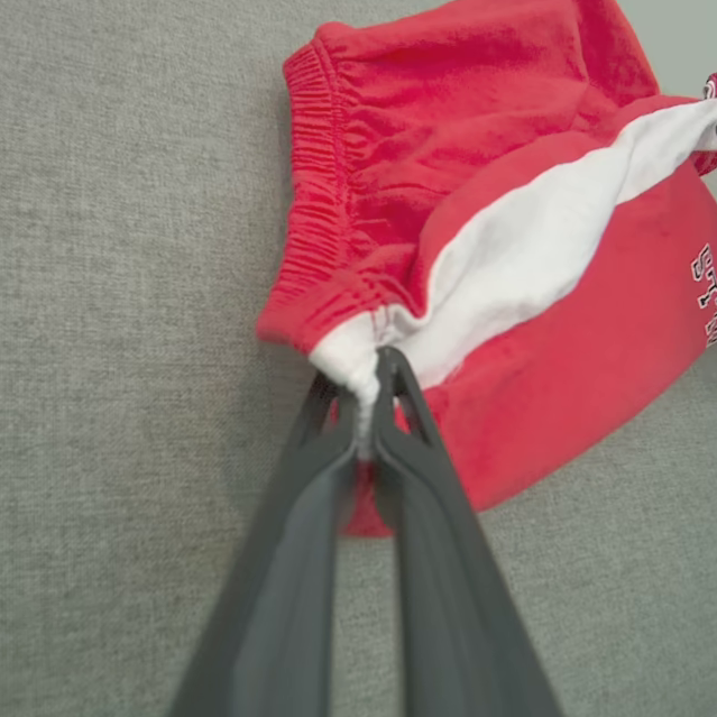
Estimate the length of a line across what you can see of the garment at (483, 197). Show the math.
Physical size ~ 21.2 cm
Endpoints: (300, 50), (691, 363)
Size in the image = sqrt((691 - 300)**2 + (363 - 50)**2) = 501 px
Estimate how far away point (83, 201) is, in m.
0.155
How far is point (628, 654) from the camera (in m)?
0.180
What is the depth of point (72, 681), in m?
0.109
